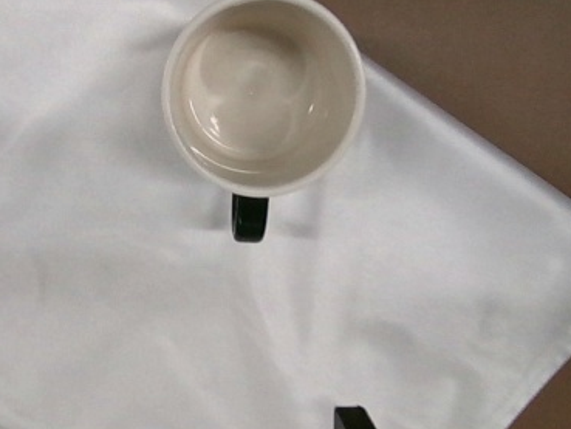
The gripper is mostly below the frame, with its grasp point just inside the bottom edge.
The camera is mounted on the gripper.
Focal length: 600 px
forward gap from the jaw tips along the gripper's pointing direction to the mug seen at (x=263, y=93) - 20.6 centimeters.
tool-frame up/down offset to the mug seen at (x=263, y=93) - Up by 9.9 centimeters.
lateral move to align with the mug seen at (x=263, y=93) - Right by 5.2 centimeters.
